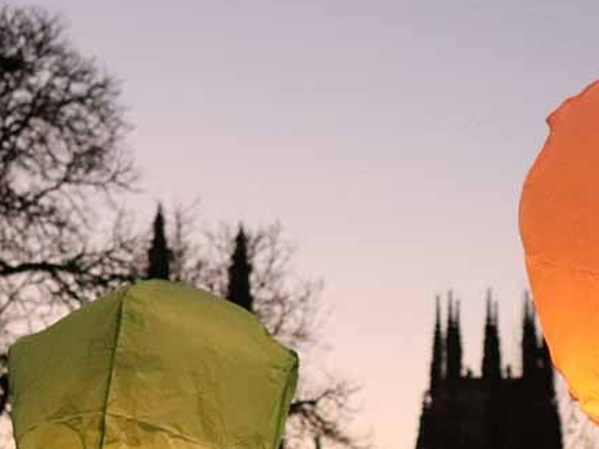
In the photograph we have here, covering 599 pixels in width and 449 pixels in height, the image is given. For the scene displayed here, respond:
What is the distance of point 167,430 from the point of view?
691 centimetres

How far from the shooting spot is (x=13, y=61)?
27.9 metres

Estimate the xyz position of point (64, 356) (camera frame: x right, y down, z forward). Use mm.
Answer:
(-785, 440, 7091)

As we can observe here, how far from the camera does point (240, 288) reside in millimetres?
37972

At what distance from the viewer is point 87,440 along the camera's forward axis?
6.86m

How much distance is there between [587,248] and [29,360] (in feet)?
6.64

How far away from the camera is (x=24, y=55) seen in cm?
2823

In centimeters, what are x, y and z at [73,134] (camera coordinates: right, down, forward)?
(-303, -121, 2869)

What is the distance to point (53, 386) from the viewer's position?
23.1 feet

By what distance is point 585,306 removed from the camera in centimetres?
768

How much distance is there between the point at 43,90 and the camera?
28416mm

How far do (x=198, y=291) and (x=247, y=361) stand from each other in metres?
0.44

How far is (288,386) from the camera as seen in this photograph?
7316 millimetres

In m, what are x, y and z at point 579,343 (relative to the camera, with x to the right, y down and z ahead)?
(1.03, 0.44, 7.78)

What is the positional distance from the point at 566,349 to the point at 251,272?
82.2ft
